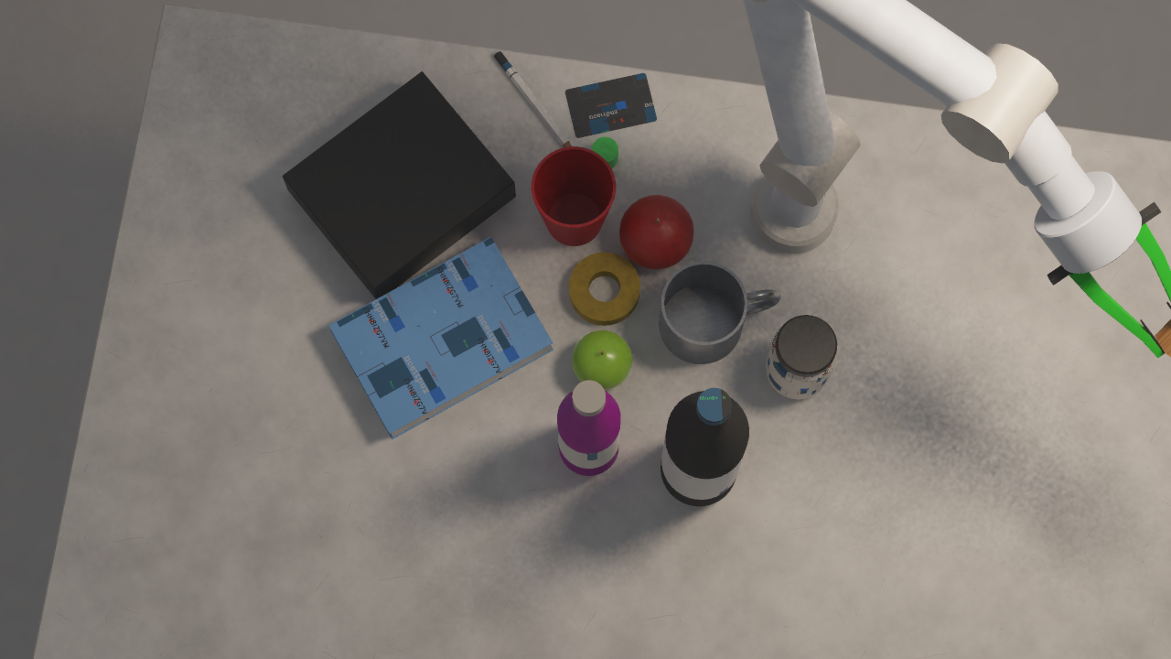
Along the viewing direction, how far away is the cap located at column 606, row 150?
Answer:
Around 7.9 ft.
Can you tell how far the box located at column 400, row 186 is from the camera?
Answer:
Around 7.8 ft.
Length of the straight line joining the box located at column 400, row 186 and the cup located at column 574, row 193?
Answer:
Around 0.6 ft.
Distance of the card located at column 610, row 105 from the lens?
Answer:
Around 8.1 ft.
